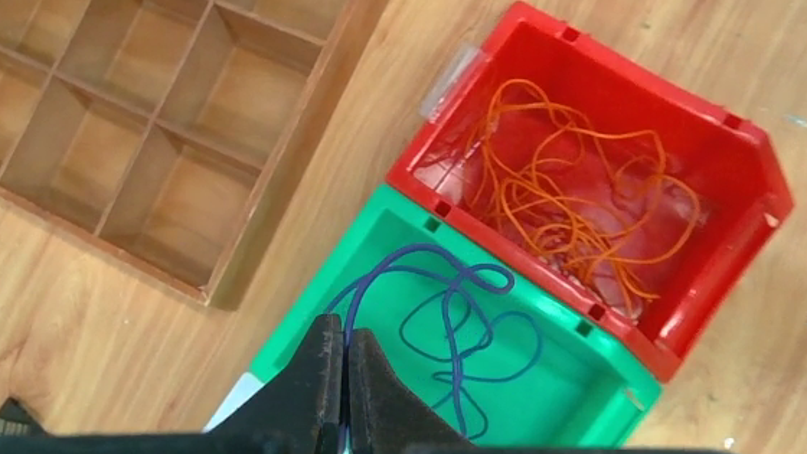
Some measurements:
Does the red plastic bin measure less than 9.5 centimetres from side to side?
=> nope
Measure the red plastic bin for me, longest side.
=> 17.9 centimetres
